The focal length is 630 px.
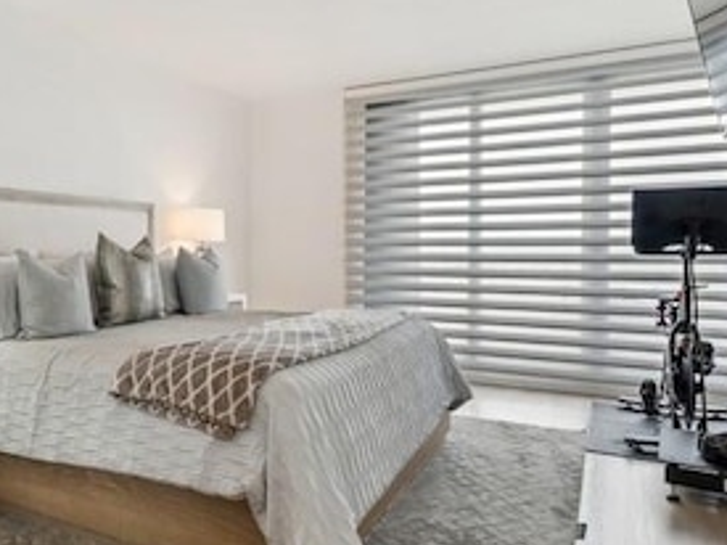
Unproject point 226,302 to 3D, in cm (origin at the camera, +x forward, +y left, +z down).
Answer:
(389, 91, 19)

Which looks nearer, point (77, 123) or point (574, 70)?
point (77, 123)

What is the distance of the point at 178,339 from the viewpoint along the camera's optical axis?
263 centimetres

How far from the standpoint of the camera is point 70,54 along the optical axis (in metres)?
3.68

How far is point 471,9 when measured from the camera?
3.90 m

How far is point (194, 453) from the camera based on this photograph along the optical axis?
1.93 m

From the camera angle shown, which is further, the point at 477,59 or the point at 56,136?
the point at 477,59

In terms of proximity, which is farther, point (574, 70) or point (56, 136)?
point (574, 70)

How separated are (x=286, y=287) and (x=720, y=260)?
3.12 meters

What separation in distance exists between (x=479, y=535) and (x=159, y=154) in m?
3.36

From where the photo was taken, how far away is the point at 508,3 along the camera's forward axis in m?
3.87

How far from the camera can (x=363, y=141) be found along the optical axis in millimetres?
5459

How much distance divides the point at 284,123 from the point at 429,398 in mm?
3324

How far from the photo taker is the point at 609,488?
3173 mm

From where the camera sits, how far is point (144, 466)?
1.99m

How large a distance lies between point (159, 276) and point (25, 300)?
1007 millimetres

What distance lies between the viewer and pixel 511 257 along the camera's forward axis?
5170mm

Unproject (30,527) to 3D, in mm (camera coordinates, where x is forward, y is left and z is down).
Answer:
(2214, 1285, 979)

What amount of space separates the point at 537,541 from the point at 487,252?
2934 millimetres

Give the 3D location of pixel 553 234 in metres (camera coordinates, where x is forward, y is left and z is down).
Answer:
(5.14, -1.30, -0.30)

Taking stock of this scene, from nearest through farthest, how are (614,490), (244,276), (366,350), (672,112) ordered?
(366,350), (614,490), (672,112), (244,276)

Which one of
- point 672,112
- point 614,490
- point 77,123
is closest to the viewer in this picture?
point 614,490

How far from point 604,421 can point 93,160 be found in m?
3.52
